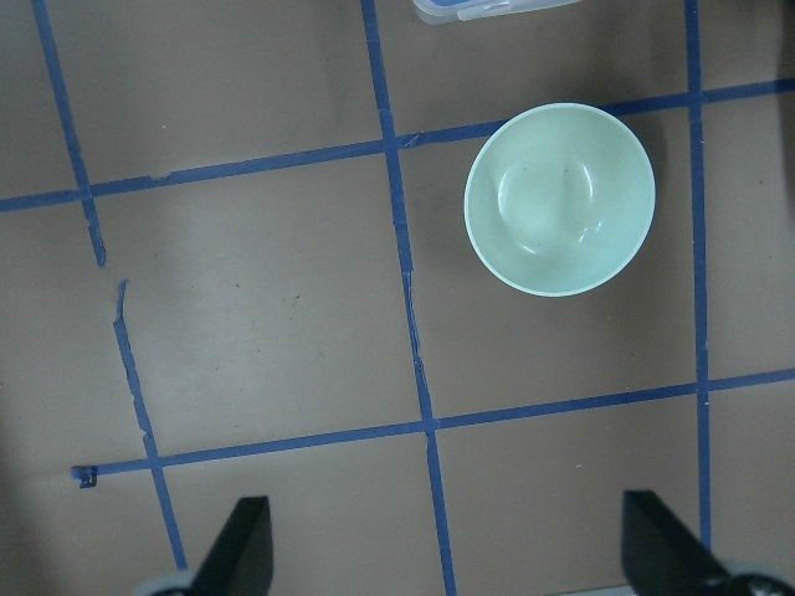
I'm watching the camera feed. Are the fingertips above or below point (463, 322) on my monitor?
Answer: Below
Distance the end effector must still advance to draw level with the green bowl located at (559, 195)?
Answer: About 311 millimeters
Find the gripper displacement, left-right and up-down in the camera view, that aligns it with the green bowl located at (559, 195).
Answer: Right by 113 millimeters, up by 105 millimeters
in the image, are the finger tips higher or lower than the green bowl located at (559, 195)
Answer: Lower
